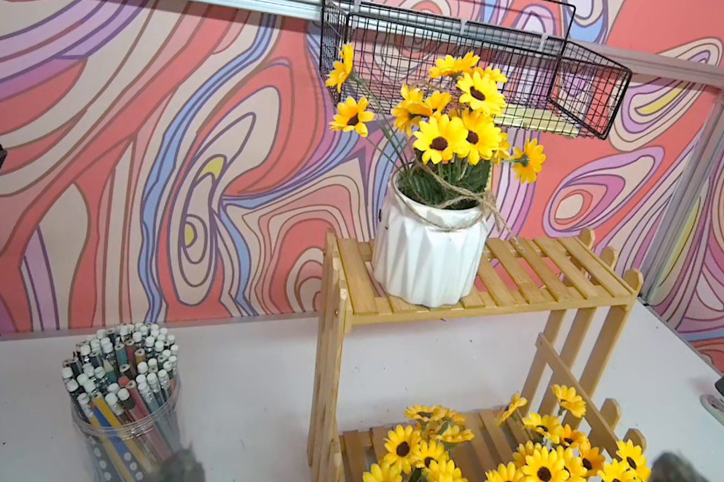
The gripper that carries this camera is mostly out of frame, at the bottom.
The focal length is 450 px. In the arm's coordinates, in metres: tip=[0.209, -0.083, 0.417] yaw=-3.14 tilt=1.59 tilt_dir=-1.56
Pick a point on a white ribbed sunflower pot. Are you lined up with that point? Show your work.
White ribbed sunflower pot: pixel (430, 242)
Going straight down, the gripper lands: below the picture
Error right in the picture ≈ 0.023 m
Error up in the picture ≈ 0.233 m
Picture right, in the arm's axes = (cos(yaw), sin(yaw)) = (cos(-3.14), sin(-3.14)) = (-1.000, -0.002)
Picture up, in the arm's axes = (-sin(yaw), cos(yaw)) = (0.002, -1.000)
Move = error right × picture right + error up × picture up = 0.023 × (-1.000, -0.002) + 0.233 × (0.002, -1.000) = (-0.023, -0.233) m
New position = tip + move = (0.209, -0.083) + (-0.023, -0.233) = (0.186, -0.316) m
Length of the move = √((-0.023)² + (-0.233)²) = 0.234 m
Lined up (within 0.02 m)? 0.234 ≥ 0.02, so no
